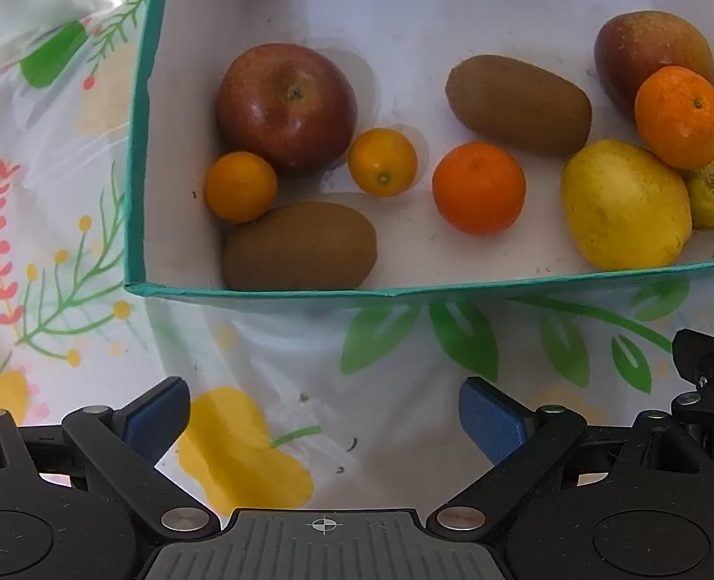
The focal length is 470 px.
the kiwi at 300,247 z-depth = 0.19 meters
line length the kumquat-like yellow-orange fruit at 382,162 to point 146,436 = 0.15 meters
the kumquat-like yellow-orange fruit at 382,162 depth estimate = 0.20 meters
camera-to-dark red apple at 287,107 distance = 0.19 meters
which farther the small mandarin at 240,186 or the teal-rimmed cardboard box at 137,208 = the small mandarin
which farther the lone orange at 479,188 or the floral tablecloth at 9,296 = the floral tablecloth
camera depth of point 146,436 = 0.10 meters
